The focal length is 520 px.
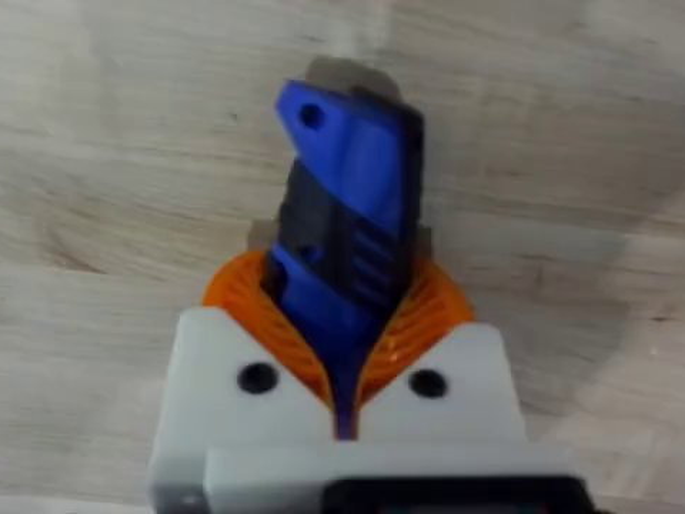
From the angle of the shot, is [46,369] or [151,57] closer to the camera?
[151,57]

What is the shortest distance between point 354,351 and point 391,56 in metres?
0.101

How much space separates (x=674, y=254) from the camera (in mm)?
210

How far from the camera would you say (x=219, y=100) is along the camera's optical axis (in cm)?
18.3

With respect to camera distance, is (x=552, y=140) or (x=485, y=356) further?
(x=552, y=140)

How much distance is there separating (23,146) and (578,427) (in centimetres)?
26.4

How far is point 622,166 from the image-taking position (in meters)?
0.194

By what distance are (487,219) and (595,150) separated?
0.149 feet

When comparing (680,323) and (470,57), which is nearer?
(470,57)

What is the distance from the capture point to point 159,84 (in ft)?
0.592

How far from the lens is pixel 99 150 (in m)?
0.190

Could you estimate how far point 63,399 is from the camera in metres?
0.239

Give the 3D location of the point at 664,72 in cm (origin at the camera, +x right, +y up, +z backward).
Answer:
(11.1, 6.4, -18.0)

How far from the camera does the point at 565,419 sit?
245 mm

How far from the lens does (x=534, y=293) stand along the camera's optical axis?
0.217 meters

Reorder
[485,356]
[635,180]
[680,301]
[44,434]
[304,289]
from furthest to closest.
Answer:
[44,434]
[680,301]
[635,180]
[304,289]
[485,356]

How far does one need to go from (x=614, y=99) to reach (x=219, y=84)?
0.455ft

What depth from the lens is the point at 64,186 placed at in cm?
19.6

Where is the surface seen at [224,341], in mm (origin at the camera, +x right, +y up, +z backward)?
(-34, -25, -153)

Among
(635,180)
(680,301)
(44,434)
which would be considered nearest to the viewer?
(635,180)

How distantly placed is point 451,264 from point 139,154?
127mm

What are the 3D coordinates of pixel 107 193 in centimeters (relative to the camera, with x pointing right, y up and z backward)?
(-8.9, 2.4, -19.7)

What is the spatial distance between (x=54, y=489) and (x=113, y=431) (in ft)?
0.174
